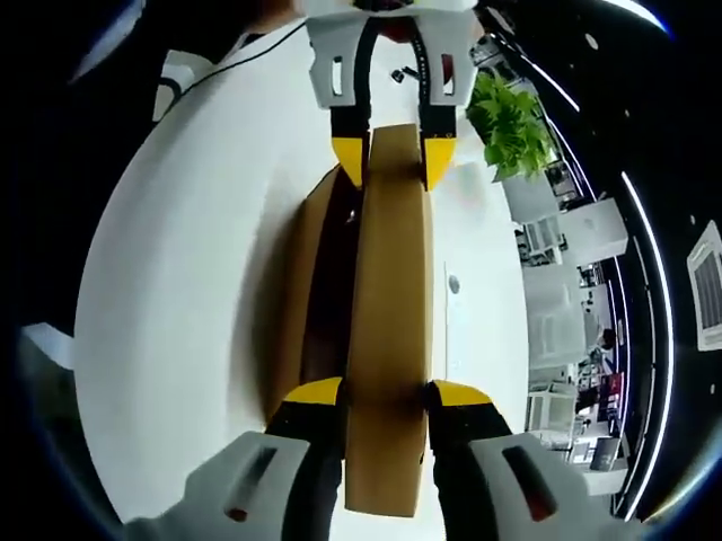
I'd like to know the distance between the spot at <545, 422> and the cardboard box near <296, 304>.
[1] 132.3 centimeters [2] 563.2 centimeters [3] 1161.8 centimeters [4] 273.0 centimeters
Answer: [4] 273.0 centimeters
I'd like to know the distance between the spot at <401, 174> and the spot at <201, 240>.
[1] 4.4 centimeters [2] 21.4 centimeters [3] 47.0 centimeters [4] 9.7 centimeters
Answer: [2] 21.4 centimeters
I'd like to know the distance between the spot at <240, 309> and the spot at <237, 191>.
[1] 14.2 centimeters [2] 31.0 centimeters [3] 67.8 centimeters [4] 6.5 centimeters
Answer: [1] 14.2 centimeters
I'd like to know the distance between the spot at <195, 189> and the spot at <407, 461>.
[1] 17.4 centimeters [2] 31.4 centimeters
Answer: [2] 31.4 centimeters
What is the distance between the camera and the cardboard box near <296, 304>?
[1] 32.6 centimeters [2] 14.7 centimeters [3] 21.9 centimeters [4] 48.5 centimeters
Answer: [3] 21.9 centimeters
